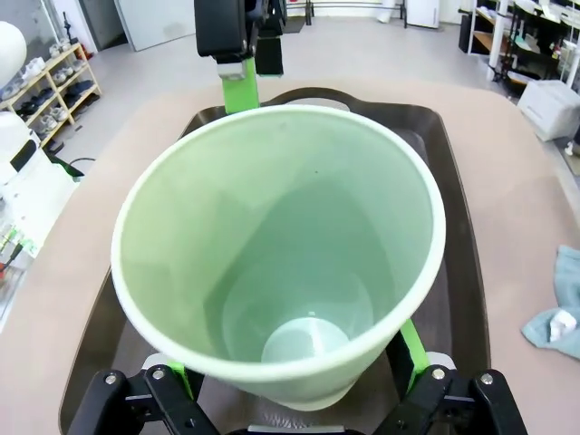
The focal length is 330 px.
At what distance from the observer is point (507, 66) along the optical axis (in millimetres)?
1863

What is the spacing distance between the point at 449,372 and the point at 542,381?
16.1 centimetres

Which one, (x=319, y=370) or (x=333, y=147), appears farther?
(x=333, y=147)

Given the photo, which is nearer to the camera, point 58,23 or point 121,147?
point 121,147

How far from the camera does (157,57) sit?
2.995 meters

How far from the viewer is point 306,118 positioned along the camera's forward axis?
11.5 cm

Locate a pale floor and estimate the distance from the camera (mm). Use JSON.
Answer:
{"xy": [381, 46], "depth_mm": 2440}

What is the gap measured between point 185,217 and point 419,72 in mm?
2468

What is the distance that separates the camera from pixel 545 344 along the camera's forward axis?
0.602 ft

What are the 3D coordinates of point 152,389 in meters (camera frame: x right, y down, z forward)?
(-0.044, 0.051, 0.088)

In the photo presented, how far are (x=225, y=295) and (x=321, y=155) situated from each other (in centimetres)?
7.6

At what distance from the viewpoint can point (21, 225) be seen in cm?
42.3

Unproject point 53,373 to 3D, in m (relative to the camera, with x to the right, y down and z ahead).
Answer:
(-0.211, 0.130, 0.212)

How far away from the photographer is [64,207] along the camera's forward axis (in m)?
0.345

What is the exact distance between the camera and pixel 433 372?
3.62 inches

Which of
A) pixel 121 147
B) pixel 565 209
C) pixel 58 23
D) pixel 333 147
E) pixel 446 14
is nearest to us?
pixel 333 147

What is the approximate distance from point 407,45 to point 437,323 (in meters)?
2.890

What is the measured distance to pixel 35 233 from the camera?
44.5 centimetres

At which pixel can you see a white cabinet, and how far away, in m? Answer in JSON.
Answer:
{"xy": [164, 22], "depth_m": 3.097}
